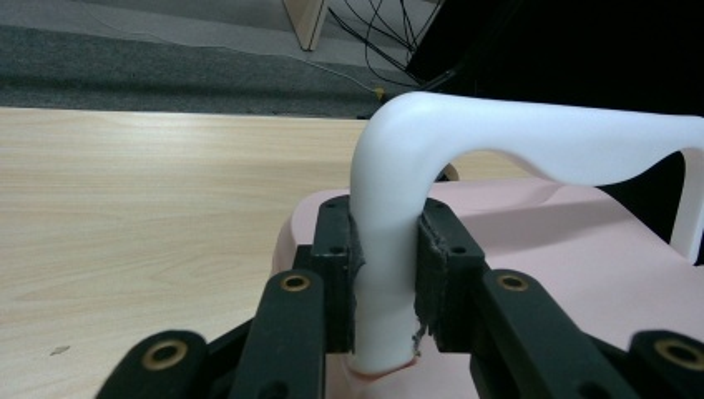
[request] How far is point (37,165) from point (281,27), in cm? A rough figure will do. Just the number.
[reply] 160
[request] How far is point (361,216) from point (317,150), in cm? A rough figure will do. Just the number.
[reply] 30
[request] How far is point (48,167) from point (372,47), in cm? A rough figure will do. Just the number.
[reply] 176
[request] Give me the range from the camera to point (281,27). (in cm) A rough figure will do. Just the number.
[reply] 167
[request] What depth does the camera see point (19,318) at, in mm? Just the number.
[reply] 213
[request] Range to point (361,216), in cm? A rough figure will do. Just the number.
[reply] 9
